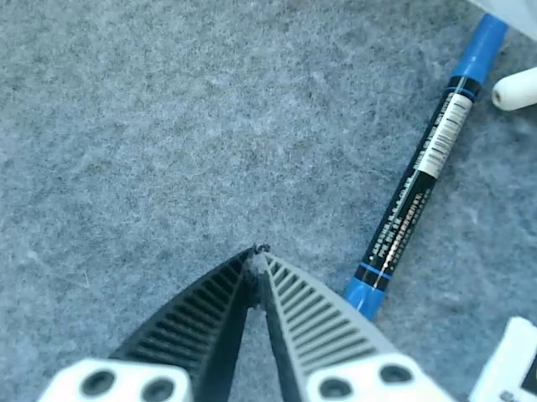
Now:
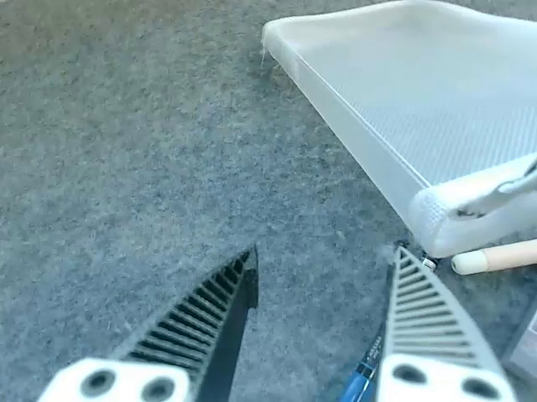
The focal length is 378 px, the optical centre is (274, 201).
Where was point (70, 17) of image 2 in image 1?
out of view
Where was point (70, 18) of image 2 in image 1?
out of view
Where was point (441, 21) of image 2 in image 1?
out of view
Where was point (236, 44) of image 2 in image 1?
out of view
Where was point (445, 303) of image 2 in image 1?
on the gripper
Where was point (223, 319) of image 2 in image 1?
on the gripper
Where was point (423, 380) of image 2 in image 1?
on the gripper
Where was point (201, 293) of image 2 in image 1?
on the gripper
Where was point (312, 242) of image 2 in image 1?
[281, 85]
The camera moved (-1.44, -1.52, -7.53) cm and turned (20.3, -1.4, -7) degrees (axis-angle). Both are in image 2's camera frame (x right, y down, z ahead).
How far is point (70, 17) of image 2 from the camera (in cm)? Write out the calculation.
Same point in image 1: out of view, so can't triangulate
Depth by eye: about 38.2 cm
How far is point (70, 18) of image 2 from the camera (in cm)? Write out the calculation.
Same point in image 1: out of view, so can't triangulate
Depth by eye: about 38.0 cm
